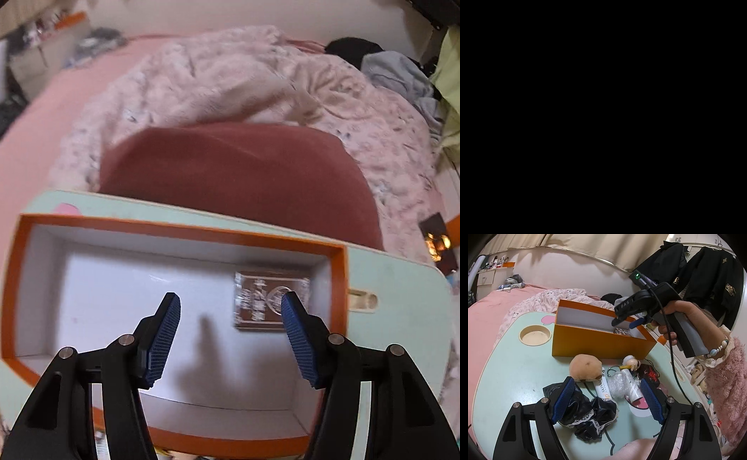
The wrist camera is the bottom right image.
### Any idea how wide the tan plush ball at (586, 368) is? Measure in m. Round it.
0.05m

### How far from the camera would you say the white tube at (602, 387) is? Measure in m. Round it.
0.17m

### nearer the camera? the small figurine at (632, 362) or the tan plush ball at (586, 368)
the tan plush ball

